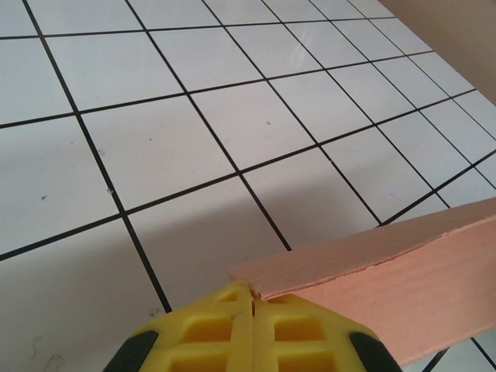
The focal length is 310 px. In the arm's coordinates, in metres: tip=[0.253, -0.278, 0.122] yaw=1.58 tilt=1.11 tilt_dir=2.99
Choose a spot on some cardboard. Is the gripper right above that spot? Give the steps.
Cardboard: pixel (414, 279)
Going straight down, the gripper lands at: (189, 350)
Gap right in the picture ≈ 0.071 m
Gap up in the picture ≈ 0.014 m
Picture right, in the arm's axes = (cos(yaw), sin(yaw)) = (cos(1.58), sin(1.58)) = (-0.009, 1.000)
Picture up, in the arm's axes = (-sin(yaw), cos(yaw)) = (-1.000, -0.009)
Move = gap right × picture right + gap up × picture up = 0.071 × (-0.009, 1.000) + 0.014 × (-1.000, -0.009) = (-0.015, 0.071) m
New position = tip + move = (0.253, -0.278) + (-0.015, 0.071) = (0.238, -0.207) m
Distance to move = √((-0.015)² + 0.071²) = 0.073 m
Lined up (within 0.02 m)? 0.073 ≥ 0.02, so no
